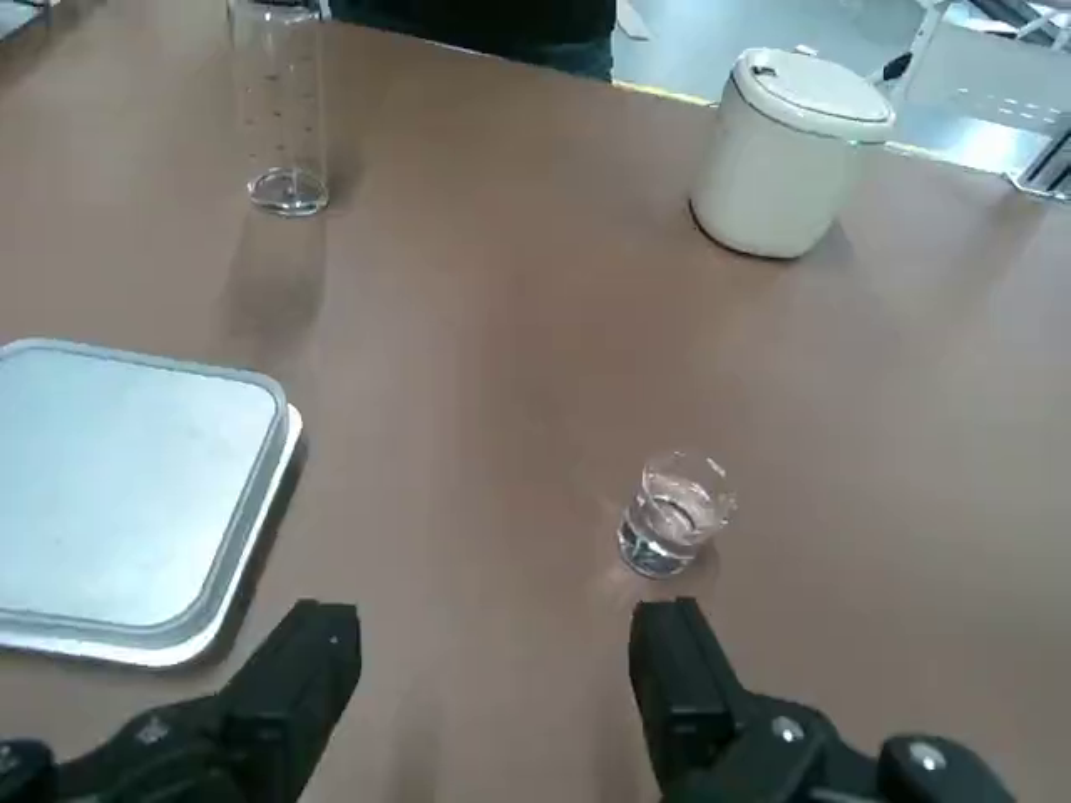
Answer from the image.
Side to side, the width of the measuring cup is about 48 millimetres.
Seen from the camera, the measuring cup lies at a depth of 334 millimetres.
